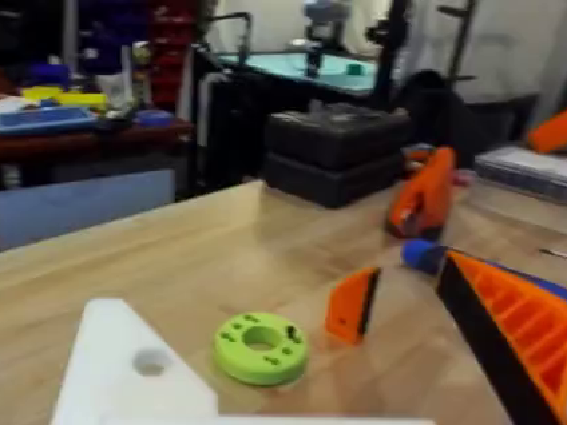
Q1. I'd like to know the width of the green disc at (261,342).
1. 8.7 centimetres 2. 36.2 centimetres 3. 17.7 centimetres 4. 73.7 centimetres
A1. 1

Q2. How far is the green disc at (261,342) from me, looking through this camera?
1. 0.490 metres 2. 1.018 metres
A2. 1

